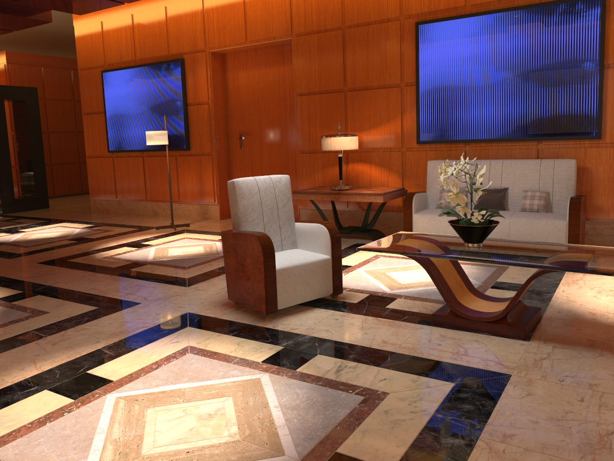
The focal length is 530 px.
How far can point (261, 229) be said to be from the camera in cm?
410

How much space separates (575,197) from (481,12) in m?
2.33

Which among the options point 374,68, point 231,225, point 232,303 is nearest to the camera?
point 232,303

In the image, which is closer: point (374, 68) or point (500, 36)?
point (500, 36)

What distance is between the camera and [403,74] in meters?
6.60

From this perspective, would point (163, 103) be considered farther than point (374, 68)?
Yes

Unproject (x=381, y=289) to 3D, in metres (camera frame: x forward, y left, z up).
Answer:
(4.35, -0.61, -0.66)

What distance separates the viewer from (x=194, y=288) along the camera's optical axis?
4.60 m

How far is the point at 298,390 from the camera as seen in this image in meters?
2.66

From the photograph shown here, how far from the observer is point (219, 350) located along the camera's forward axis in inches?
126

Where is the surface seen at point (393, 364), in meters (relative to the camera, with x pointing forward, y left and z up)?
(2.92, -0.47, -0.85)

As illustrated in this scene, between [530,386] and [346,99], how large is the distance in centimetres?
505

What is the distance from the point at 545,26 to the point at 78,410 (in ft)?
18.3

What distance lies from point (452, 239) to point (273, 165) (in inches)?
189

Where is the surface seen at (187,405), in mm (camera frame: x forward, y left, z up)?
(2551, 574, -941)

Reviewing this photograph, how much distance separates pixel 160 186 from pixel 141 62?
2124 mm

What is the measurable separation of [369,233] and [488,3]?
294 centimetres

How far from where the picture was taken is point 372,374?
9.20 feet

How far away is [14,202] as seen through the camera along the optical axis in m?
10.6

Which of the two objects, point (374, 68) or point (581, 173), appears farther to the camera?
point (374, 68)

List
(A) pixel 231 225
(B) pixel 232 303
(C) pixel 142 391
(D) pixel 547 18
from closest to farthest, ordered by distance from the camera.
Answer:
(C) pixel 142 391 < (B) pixel 232 303 < (D) pixel 547 18 < (A) pixel 231 225

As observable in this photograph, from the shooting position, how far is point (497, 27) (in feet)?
19.3

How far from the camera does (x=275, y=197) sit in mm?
4207
